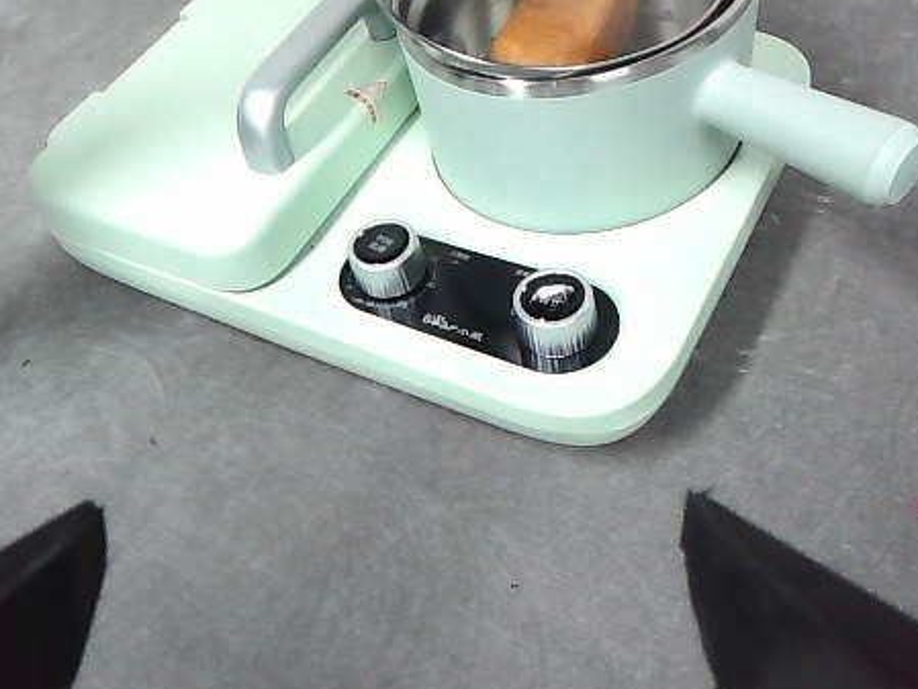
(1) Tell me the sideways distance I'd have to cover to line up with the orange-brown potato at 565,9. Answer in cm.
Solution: 7.4 centimetres to the right
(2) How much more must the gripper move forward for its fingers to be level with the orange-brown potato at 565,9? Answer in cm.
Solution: 31.4 centimetres
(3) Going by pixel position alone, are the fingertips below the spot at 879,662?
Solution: no
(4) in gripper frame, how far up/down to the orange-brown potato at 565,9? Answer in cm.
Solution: 4.8 centimetres up
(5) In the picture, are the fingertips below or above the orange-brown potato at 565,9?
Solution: below
